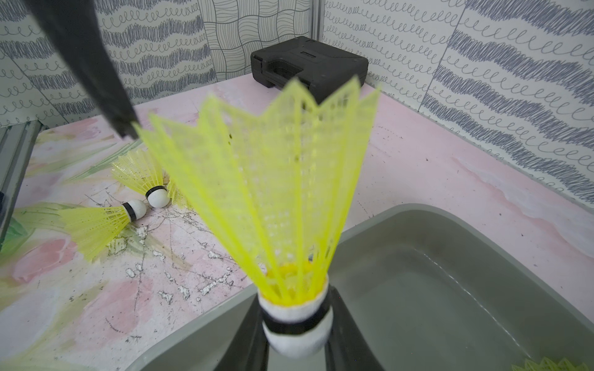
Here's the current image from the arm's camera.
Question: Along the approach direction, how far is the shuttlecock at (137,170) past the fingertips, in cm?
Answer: around 20.4 centimetres

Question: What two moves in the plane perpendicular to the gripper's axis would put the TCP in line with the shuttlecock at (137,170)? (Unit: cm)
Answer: left by 22.4 centimetres, then down by 3.0 centimetres

